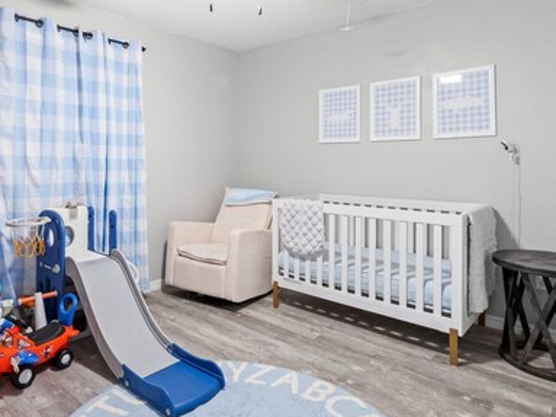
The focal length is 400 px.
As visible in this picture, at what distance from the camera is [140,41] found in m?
3.33

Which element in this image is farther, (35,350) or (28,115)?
(28,115)

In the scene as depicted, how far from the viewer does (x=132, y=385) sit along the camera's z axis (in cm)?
205

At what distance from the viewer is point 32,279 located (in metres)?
2.74

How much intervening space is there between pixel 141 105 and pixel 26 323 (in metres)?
1.90

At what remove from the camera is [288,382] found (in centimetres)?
227

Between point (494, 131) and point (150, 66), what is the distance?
2800 millimetres

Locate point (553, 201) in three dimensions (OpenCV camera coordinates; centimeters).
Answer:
(175, -7, 291)

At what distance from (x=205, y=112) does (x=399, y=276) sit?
2442 mm

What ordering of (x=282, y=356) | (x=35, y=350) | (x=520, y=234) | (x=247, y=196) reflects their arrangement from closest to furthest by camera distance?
(x=35, y=350) → (x=282, y=356) → (x=520, y=234) → (x=247, y=196)

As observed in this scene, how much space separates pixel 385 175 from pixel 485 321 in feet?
4.18

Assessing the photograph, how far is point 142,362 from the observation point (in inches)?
86.6

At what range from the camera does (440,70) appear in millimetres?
3191

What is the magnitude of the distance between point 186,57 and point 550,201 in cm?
314

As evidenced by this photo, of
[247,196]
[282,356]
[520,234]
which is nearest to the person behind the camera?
[282,356]

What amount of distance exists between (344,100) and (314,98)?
1.07 ft

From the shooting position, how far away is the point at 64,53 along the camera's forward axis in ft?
9.12

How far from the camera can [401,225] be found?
273 centimetres

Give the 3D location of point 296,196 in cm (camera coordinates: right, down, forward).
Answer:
(16, -13, 402)

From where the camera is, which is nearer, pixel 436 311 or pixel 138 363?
pixel 138 363

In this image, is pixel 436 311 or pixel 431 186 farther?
pixel 431 186

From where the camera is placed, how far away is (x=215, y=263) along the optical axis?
329cm

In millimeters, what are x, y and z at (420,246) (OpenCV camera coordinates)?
(853, 218, 2677)
